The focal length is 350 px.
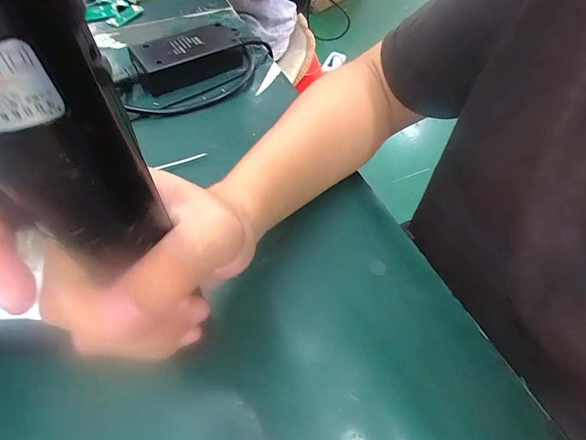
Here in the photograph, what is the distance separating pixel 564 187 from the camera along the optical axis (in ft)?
0.749

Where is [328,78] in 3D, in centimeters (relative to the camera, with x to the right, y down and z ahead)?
(3.4, -13.3, 32.5)

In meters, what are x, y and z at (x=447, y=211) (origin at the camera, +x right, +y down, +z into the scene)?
(0.148, -0.008, 0.331)

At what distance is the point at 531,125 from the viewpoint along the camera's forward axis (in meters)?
0.242

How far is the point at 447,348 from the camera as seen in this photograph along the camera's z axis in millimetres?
261

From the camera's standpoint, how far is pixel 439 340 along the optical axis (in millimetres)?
264

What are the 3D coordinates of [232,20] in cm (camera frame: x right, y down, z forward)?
(-8.2, -27.0, 47.0)

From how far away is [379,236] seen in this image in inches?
12.36

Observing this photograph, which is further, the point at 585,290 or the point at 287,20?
the point at 287,20

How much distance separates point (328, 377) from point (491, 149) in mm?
215

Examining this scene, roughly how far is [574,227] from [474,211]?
8.2cm

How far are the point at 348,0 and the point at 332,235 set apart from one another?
87.90 inches

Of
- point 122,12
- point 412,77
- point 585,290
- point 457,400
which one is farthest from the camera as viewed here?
point 122,12

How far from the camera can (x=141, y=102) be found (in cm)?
37.8

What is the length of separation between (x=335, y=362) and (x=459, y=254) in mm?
159

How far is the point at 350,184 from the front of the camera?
1.073 feet

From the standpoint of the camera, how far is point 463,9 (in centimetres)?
26.4

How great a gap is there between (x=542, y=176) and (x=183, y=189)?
0.238 metres

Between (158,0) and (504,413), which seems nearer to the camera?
(504,413)

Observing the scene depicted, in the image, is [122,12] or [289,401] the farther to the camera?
[122,12]

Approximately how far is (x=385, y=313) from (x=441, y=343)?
4.5 cm

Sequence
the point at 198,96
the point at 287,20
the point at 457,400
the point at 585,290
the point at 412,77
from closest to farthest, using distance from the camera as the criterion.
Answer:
the point at 585,290, the point at 457,400, the point at 412,77, the point at 198,96, the point at 287,20

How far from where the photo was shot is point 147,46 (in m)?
0.378
